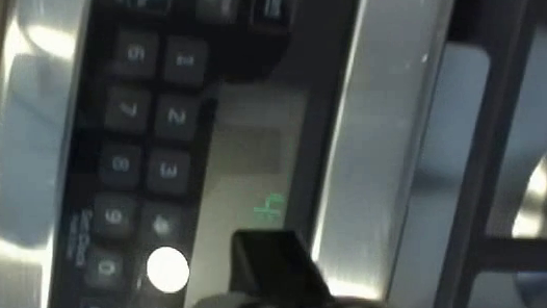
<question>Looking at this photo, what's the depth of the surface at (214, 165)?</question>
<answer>Around 27.1 cm</answer>
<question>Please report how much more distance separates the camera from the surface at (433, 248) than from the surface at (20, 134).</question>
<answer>Around 4.0 cm</answer>
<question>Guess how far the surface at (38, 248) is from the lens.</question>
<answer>Around 25.6 cm</answer>
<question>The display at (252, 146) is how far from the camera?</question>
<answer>Around 27.3 cm</answer>
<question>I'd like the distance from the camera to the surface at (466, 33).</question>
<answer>Around 28.3 cm</answer>
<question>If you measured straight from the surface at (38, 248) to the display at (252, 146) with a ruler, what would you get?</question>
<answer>Around 8.3 cm</answer>
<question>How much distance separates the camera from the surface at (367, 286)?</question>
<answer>Around 28.1 cm</answer>
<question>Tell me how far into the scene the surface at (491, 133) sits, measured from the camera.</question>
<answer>Around 28.2 cm</answer>
